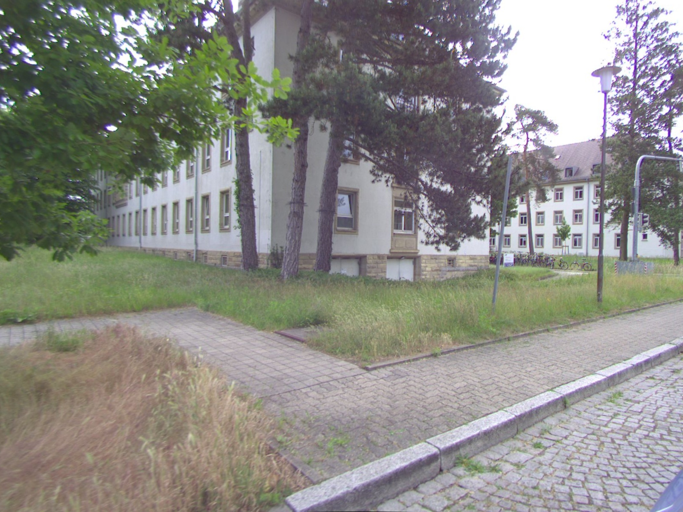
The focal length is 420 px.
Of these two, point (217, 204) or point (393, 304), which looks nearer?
point (393, 304)

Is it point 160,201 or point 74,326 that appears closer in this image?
point 74,326

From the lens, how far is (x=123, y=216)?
4353 centimetres

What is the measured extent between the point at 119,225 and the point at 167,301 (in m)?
41.3

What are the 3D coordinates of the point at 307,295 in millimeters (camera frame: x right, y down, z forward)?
(-711, 817, 9146)

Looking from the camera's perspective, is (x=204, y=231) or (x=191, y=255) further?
(x=191, y=255)

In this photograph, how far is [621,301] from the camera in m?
9.92

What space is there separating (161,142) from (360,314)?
3821 mm

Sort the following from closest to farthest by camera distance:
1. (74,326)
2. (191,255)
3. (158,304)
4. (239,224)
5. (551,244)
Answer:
(74,326), (158,304), (239,224), (191,255), (551,244)

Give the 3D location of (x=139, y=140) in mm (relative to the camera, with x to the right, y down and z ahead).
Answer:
(-1825, -1006, 3921)

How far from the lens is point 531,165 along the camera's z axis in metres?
58.4

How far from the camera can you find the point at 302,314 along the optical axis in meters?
7.06

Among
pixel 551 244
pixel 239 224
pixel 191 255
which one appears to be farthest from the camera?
pixel 551 244

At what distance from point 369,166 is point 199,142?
18.5 metres

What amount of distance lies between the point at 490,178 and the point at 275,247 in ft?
33.2

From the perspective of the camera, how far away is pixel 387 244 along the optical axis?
22985mm

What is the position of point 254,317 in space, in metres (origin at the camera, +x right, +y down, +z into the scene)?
(-1.49, 1.02, 7.41)

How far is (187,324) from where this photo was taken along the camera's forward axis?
7.39m

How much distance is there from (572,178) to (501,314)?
6448 cm

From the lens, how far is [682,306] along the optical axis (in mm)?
10495

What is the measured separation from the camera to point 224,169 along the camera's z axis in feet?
75.4

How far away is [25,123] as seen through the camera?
10.3 ft

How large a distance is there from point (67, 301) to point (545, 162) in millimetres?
59031
